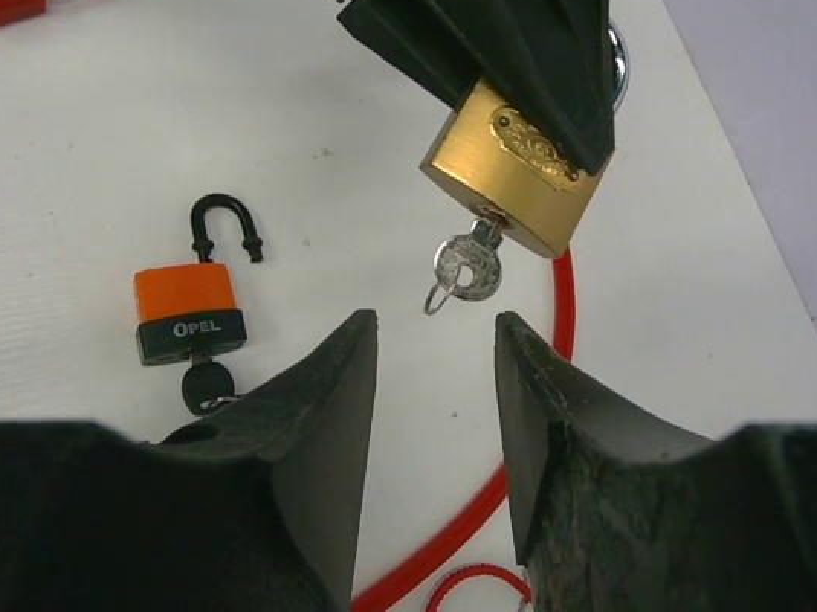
Input: If objects in the photo were listed from top to bottom, which of the brass lock or the key near x=468, y=267 would come later?
Output: the key
Input: Treated as a south-up map, would the brass lock lie to the north of the key near x=468, y=267?
Output: no
